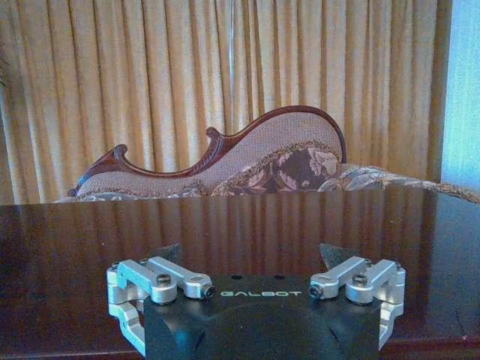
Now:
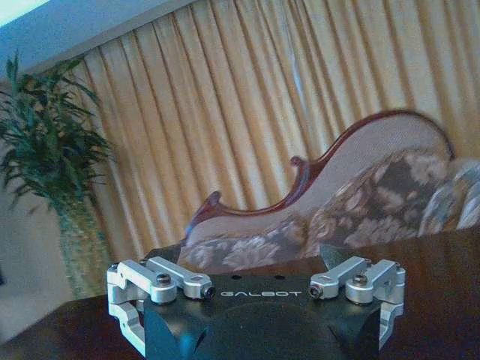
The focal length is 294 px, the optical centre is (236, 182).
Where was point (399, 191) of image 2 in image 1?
[296, 177]
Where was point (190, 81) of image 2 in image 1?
[119, 21]
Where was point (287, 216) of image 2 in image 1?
[191, 183]
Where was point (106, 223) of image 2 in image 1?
out of view
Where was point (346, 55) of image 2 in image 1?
[281, 47]
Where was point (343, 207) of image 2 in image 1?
[245, 183]
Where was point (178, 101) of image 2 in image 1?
[101, 39]
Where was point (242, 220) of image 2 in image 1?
[145, 180]
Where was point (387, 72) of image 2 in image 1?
[311, 75]
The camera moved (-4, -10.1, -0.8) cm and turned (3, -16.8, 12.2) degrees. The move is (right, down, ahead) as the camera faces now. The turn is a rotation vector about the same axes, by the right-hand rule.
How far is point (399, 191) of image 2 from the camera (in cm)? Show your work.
Match in image 1: (296, 177)
Lens distortion: small
Corrected for the turn = (296, 177) rotated by (-3, 16.8, -12.2) degrees = (393, 169)
Parallax in y = 169 - 191 = -22 px
Pixels from centre = 169 - 182 = -13 px
Depth = (focal length · move down - pixels from centre · move ahead) / parallax = (294 · (-10.1) - (-13) · (-0.8)) / (-22) = (-2969.4 - 10.4) / (-22) = -2979.8 / (-22) = 135.4 cm
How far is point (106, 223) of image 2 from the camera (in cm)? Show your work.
Match in image 1: out of view, so can't triangulate
Depth ≈ 271.0 cm
